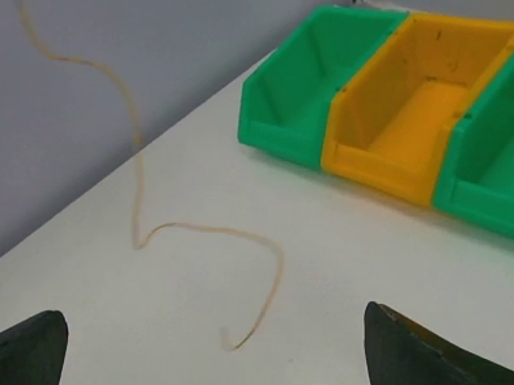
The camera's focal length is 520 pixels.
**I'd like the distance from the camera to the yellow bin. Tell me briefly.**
About 54.6 centimetres.

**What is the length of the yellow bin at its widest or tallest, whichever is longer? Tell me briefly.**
Around 18.4 centimetres long.

